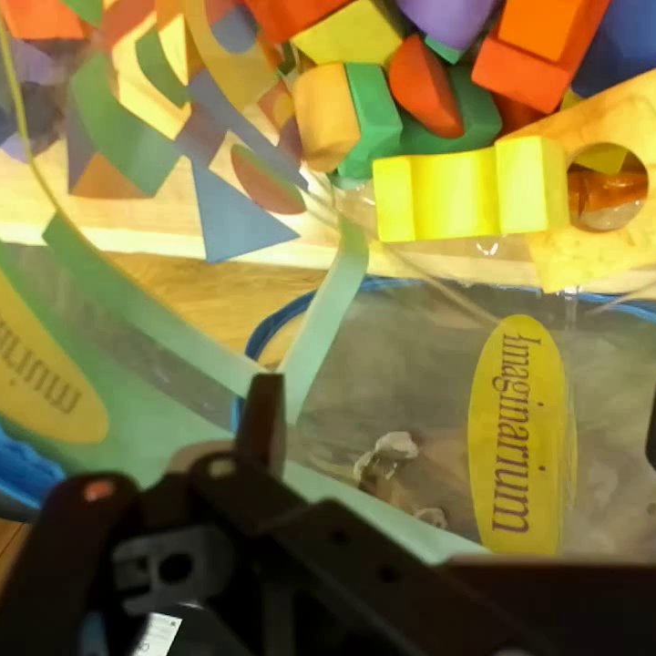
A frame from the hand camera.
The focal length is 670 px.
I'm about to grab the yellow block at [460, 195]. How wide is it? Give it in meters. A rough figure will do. 0.04
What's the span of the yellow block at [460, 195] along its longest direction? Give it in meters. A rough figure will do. 0.08
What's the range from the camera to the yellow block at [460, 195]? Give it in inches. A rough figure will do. 11
